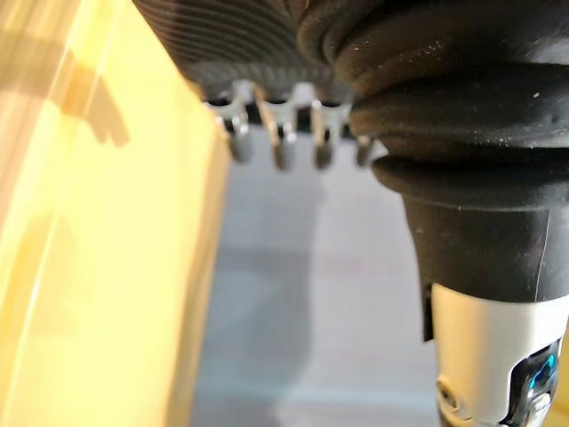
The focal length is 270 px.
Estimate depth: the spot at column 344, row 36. Around 2.6 inches.
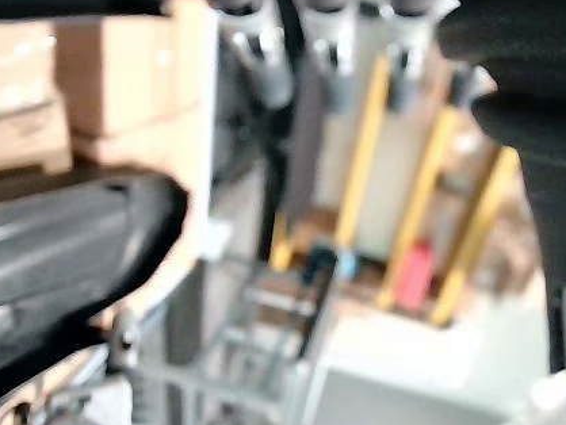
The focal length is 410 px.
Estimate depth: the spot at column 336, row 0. Around 4.4 inches.
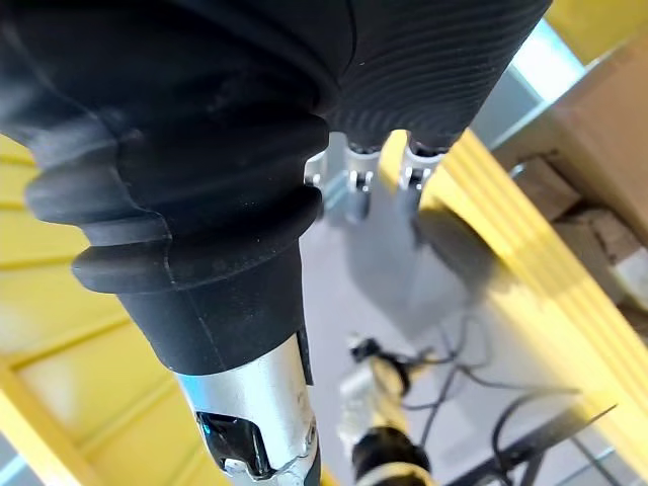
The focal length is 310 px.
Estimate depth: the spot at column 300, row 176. Around 2.8 inches.
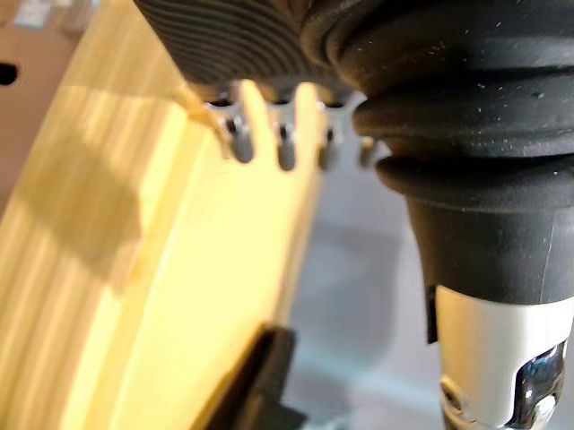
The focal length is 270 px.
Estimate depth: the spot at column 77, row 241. Around 5.2 inches.
